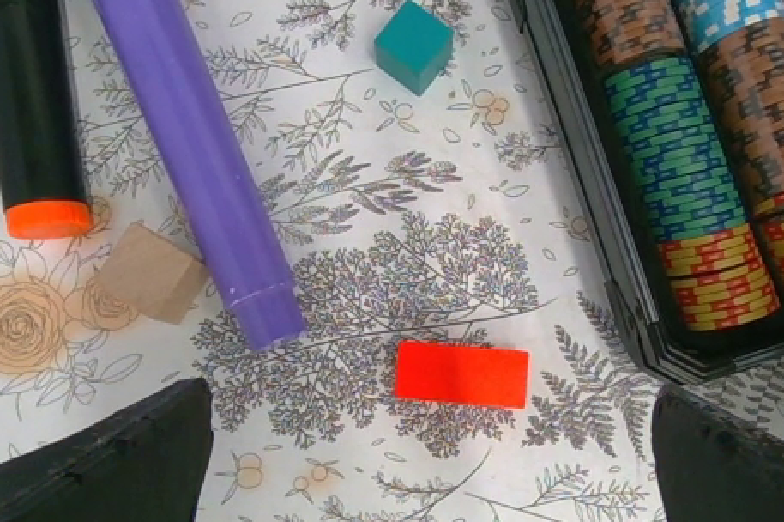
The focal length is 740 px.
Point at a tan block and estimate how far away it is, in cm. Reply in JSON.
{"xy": [151, 273], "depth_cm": 29.7}
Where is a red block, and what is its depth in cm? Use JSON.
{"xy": [450, 373], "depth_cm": 30.8}
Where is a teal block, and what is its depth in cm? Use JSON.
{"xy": [414, 42], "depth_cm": 31.4}
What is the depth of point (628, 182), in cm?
29.8
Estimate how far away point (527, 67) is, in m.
0.341
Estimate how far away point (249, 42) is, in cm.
34.0
